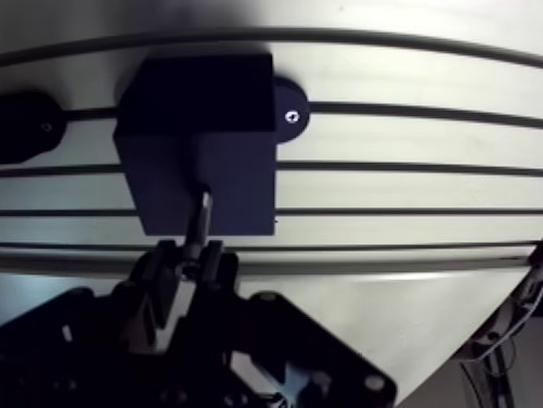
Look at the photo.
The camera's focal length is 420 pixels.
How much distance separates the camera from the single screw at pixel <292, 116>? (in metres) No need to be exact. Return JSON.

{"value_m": 0.24}

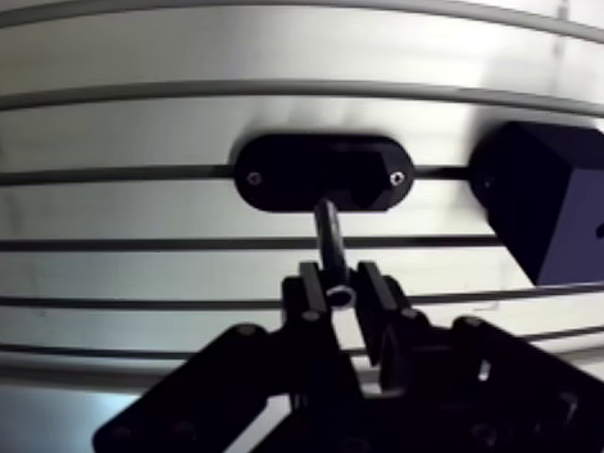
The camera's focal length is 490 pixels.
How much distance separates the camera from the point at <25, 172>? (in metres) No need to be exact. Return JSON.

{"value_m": 0.27}

